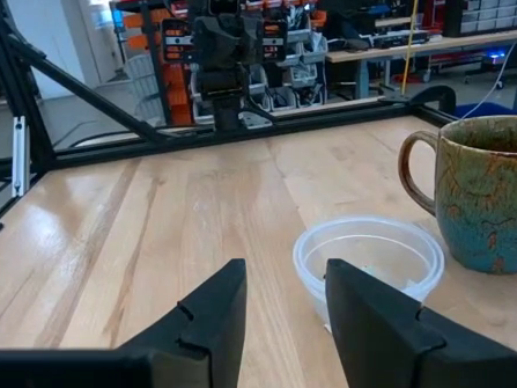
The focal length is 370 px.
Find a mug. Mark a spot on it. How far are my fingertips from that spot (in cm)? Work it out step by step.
Where the fingertips would meet: at (286, 273), depth: about 10.9 cm
Mug: at (515, 160), depth: about 24.5 cm
Ahead = object depth - fingertip depth = 24.5 - 10.9 = 13.6 cm
Right of the fingertips: about 16.5 cm
Down from the fingertips: about -5.2 cm
Straight-line distance = sqrt(ahead^2 + right^2 + down^2) = sqrt(13.6^2 + 16.5^2 + (-5.2)^2) = 22.0 cm
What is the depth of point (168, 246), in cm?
41.4
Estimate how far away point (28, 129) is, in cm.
69.0
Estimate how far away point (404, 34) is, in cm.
297.1
